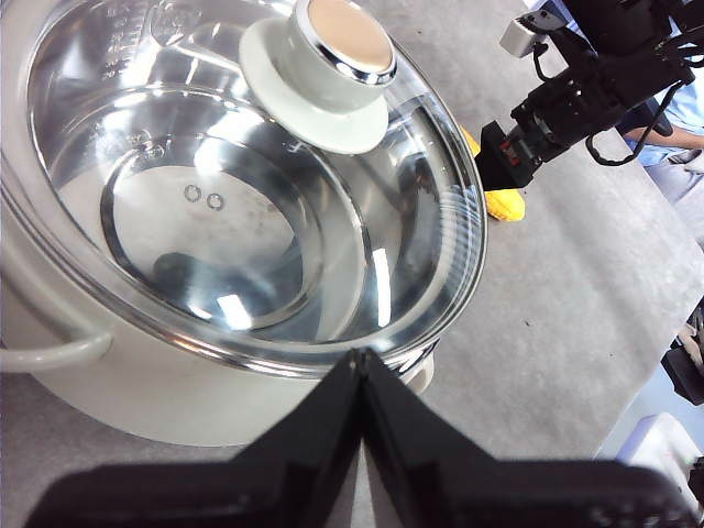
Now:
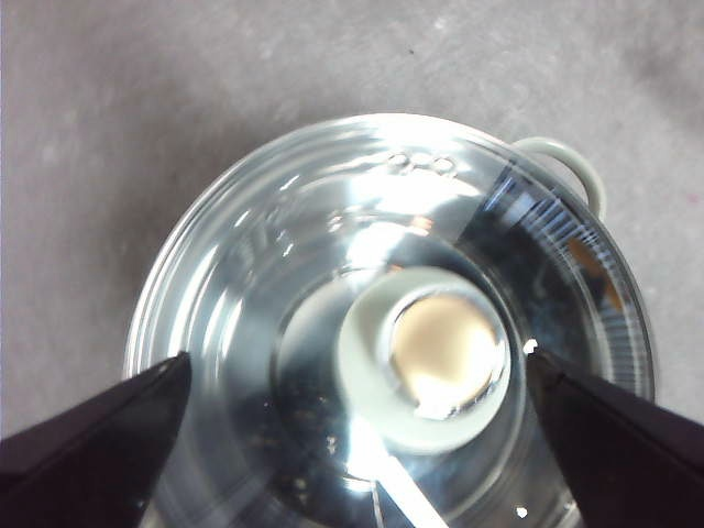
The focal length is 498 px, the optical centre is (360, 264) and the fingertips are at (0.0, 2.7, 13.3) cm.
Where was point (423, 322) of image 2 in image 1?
[333, 14]
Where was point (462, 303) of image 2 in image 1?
[357, 13]
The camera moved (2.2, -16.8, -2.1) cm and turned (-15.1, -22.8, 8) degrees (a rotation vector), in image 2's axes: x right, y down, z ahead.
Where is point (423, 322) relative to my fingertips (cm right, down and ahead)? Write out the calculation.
Match in image 1: (333, 14)
Lens distortion: small
With the camera's turn undone = (333, 14) rotated by (15.1, 22.8, -8) degrees = (498, -208)
Parallax in y = -208 - 322 = -530 px
Pixels from centre = -208 - 264 = -472 px
Depth = (focal length * move down - pixels from centre * move ahead) / parallax = (498 * (-16.8) - (-472) * (-2.1)) / (-530) = (-8366.4 - 991.2) / (-530) = -9357.6 / (-530) = 17.7 cm
Right of the camera = (x - centre x) * depth / focal length = (423 - 360) * 17.7 / 498 = 2.2 cm
Down from the camera = (y - centre y) * depth / focal length = (322 - 264) * 17.7 / 498 = 2.1 cm
From the fingertips = (right, down, depth) - fingertips = (2.2, 2.1, 17.7) - (0.0, 2.7, 13.3) = (2.2, -0.6, 4.4) cm
Would closing now pinch that exact spot? no
